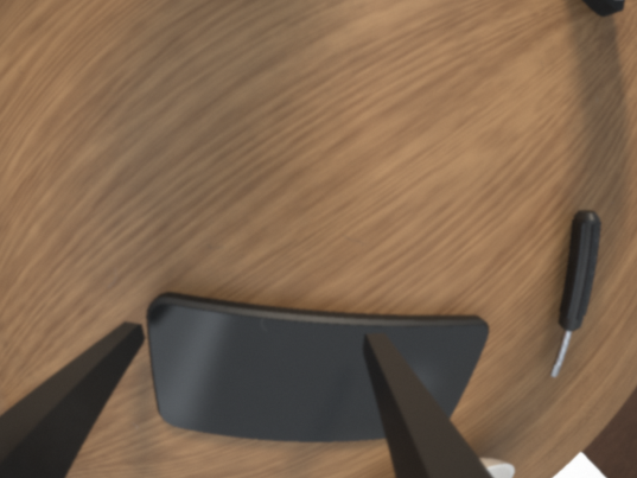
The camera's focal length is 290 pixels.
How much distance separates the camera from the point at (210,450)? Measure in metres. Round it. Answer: Approx. 0.12m
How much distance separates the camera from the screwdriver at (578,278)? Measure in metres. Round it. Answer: Approx. 0.11m
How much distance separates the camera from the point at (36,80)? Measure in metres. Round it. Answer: Approx. 0.07m
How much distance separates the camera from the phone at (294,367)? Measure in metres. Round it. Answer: Approx. 0.10m
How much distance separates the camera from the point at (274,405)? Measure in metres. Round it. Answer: Approx. 0.11m
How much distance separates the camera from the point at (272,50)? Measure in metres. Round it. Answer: Approx. 0.09m
